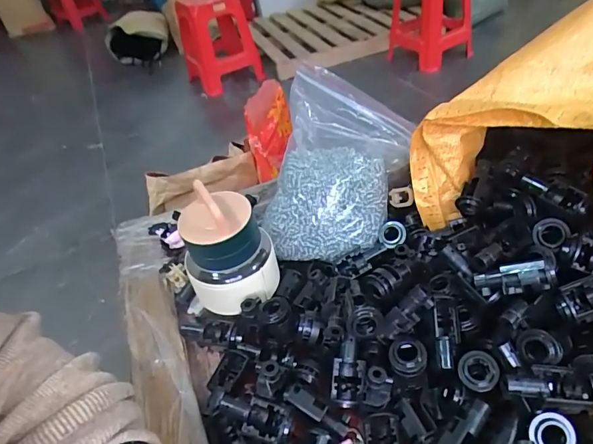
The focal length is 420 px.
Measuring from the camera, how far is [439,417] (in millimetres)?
291

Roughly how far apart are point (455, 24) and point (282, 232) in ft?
7.500

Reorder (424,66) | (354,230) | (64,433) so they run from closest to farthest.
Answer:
(64,433) → (354,230) → (424,66)

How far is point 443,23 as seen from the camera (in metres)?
2.288

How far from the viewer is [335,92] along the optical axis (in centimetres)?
44.1

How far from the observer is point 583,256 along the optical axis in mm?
289

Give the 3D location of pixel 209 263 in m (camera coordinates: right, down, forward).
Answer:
(-0.070, 0.034, 0.347)

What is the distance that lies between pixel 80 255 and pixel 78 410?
1563mm

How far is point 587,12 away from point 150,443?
1.475 ft

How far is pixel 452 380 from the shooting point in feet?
0.941

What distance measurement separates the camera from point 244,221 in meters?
0.336

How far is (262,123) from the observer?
80.8cm

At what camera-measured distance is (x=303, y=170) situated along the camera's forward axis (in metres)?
0.403

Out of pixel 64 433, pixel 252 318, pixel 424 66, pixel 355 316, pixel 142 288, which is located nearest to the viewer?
pixel 64 433

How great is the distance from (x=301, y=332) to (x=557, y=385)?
18.4 centimetres

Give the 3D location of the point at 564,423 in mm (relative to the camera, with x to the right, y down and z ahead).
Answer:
(165, 125, 243)

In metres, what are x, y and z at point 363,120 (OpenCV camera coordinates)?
(0.072, -0.109, 0.440)

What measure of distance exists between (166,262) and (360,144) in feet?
0.789

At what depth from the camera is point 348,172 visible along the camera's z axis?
0.401 meters

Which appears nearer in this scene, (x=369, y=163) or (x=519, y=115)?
(x=519, y=115)

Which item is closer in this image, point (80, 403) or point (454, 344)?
point (80, 403)

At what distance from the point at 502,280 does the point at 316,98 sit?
0.269 m
